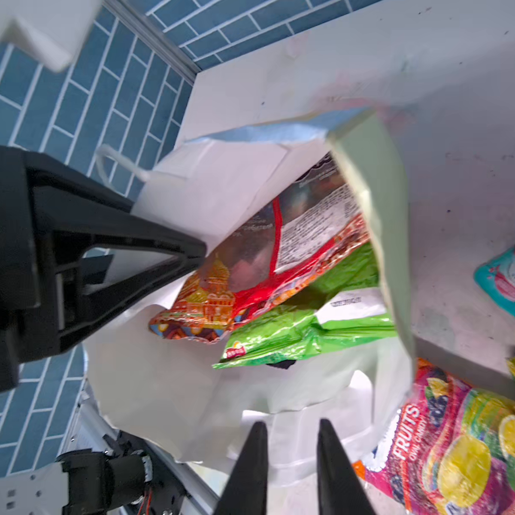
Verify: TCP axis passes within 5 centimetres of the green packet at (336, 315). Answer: Yes.
